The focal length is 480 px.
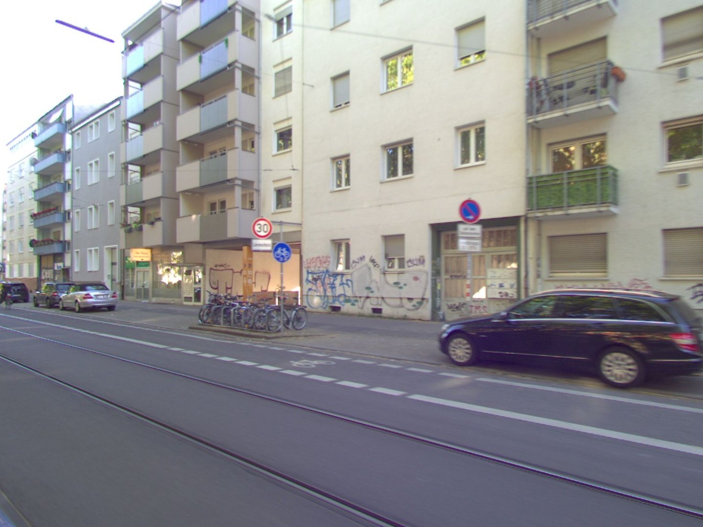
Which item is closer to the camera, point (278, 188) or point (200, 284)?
point (278, 188)

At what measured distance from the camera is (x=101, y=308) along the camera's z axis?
23943 mm

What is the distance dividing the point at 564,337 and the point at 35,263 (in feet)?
182

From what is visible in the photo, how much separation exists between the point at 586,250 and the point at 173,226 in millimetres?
23126

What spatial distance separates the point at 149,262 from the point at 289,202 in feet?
45.7

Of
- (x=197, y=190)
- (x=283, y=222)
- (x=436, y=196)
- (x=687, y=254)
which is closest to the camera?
(x=687, y=254)

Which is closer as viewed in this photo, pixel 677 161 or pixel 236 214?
pixel 677 161

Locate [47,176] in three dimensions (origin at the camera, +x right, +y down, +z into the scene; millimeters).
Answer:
(-30778, -8618, 48945)

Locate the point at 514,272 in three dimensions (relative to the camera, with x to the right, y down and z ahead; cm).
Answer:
(526, 27, 1524)

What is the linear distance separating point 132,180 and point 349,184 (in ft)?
71.3

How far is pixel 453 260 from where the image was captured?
55.6ft

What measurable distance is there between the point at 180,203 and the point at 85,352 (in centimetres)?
2023

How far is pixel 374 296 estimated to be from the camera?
18508mm

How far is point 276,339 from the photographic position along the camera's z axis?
13.3 m

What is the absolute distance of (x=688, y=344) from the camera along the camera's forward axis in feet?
21.6

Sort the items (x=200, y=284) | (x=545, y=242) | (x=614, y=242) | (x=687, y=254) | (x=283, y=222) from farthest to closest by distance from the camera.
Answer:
1. (x=200, y=284)
2. (x=283, y=222)
3. (x=545, y=242)
4. (x=614, y=242)
5. (x=687, y=254)

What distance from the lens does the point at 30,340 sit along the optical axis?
12400 mm

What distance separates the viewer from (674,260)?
39.9 feet

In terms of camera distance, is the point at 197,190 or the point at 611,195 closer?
the point at 611,195

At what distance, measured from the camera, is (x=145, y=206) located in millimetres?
31841

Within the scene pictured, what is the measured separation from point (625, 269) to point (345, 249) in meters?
10.6

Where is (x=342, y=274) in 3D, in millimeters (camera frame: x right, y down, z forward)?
(-360, 473, 19708)

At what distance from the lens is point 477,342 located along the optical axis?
8.74 m
